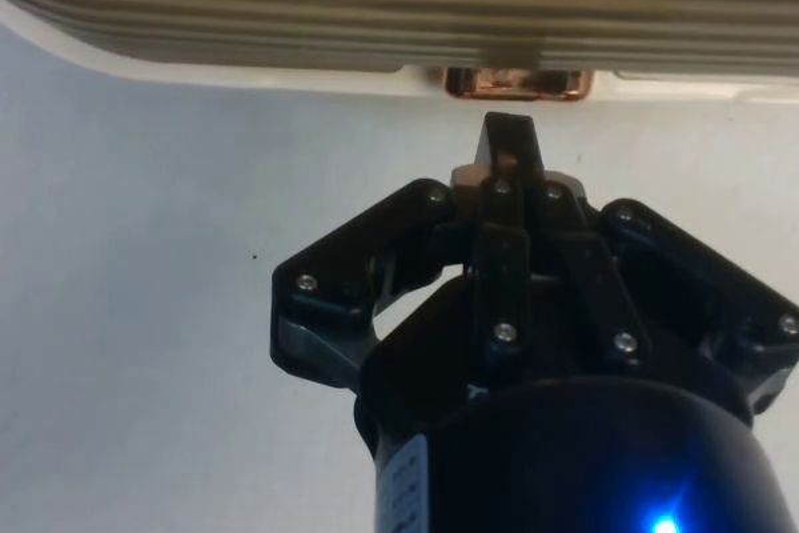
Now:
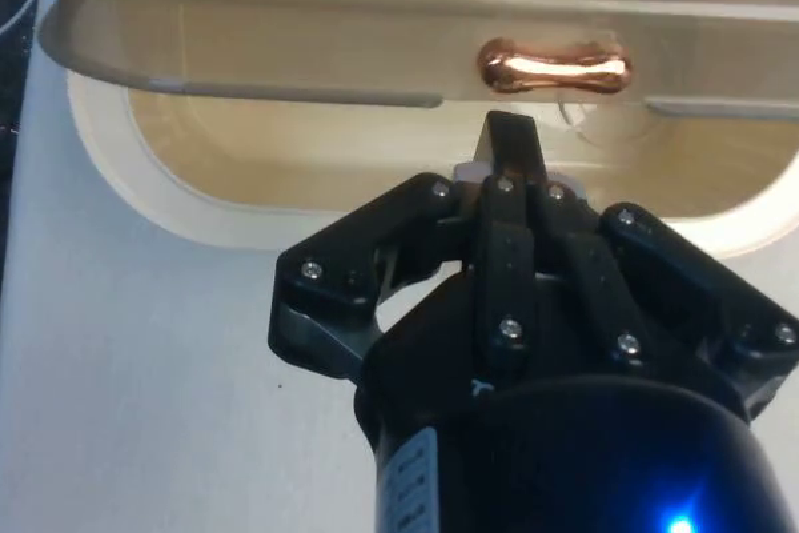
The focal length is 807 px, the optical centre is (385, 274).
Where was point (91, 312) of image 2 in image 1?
[3, 163]
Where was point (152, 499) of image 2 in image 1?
[106, 388]
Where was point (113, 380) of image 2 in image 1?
[43, 249]
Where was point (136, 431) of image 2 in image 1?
[78, 310]
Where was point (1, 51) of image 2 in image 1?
out of view
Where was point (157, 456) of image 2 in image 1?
[108, 339]
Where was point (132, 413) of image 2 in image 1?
[71, 289]
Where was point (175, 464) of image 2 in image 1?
[130, 349]
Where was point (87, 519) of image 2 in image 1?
[30, 410]
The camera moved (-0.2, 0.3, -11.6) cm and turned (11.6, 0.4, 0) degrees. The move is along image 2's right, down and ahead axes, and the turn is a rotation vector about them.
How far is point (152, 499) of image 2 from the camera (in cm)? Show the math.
Same point in image 1: (106, 388)
Lens distortion: small
Without the rotation = (106, 388) rotated by (-11.6, -0.4, 0) degrees = (85, 563)
Shift in x = 85 - 152 = -67 px
Pixels from centre = 85 - 385 = -300 px
Depth = (focal length × move right - pixels from centre × move ahead) / shift = (807 × (-0.2) - (-300) × (-11.6)) / (-67) = (-161.4 - 3480) / (-67) = -3641.4 / (-67) = 54.3 cm
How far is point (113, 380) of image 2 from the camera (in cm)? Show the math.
Same point in image 1: (43, 249)
Lens distortion: small
Without the rotation = (43, 249) rotated by (-11.6, -0.4, 0) degrees = (31, 414)
Shift in x = 31 - 113 = -82 px
Pixels from centre = 31 - 385 = -354 px
Depth = (focal length × move right - pixels from centre × move ahead) / shift = (807 × (-0.2) - (-354) × (-11.6)) / (-82) = (-161.4 - 4106.4) / (-82) = -4267.8 / (-82) = 52.0 cm
